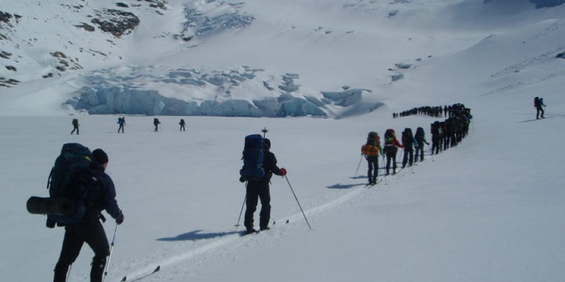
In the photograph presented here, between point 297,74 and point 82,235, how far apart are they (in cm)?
6453

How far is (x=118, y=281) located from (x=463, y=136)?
17.0 meters

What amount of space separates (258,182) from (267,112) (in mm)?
49375

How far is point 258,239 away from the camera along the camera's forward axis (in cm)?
524

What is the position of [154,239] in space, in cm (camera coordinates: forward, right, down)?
(551, -194, 149)

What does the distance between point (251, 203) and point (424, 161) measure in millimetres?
8564

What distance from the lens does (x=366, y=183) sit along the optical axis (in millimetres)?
9594

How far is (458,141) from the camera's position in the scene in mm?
16250

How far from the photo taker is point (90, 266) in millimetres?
4648

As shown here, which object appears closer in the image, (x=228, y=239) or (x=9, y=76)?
(x=228, y=239)

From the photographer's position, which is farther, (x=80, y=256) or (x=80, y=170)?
(x=80, y=256)

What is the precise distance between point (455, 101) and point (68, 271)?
153 feet

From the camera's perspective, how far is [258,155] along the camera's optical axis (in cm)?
545

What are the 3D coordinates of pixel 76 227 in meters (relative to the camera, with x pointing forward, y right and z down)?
(3.42, -1.93, 0.82)

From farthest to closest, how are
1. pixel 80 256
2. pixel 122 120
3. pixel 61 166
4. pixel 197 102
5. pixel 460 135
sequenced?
1. pixel 197 102
2. pixel 122 120
3. pixel 460 135
4. pixel 80 256
5. pixel 61 166

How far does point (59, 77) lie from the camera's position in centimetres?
6294

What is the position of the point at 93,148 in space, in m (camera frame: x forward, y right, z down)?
(18.73, -9.70, 0.37)

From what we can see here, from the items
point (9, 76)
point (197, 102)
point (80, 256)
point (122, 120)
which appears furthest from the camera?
point (9, 76)

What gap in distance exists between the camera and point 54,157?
1544cm

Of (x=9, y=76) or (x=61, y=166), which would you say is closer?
(x=61, y=166)

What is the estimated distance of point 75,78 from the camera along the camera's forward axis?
59.4 metres

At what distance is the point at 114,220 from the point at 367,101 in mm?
49453

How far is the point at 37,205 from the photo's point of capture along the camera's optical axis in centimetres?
321
